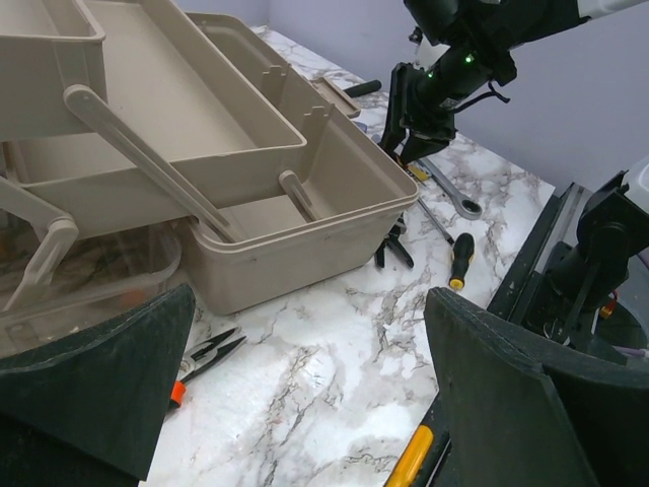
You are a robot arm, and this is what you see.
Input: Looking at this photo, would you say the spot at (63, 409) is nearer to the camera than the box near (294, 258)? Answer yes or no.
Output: yes
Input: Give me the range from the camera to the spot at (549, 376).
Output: about 2.7 in
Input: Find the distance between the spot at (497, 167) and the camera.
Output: about 27.3 in
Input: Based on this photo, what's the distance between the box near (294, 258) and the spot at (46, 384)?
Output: about 10.2 in
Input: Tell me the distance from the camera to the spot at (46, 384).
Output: about 2.8 in
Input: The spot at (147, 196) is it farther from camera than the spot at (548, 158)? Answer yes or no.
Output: no
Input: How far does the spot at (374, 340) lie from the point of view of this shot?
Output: about 15.0 in
